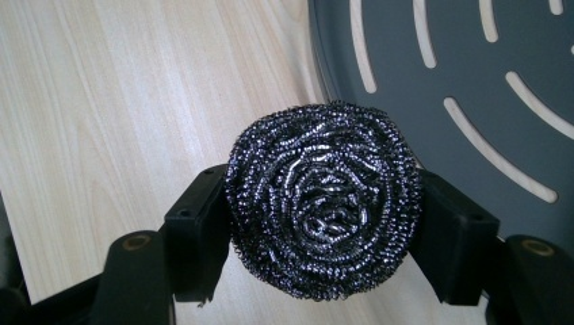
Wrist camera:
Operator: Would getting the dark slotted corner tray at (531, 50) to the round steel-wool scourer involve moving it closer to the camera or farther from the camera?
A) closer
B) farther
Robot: A
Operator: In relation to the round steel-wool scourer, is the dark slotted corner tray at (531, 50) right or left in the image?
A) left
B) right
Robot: B
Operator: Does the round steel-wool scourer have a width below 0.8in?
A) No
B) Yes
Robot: A
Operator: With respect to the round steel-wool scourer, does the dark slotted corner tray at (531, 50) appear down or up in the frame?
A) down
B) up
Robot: B
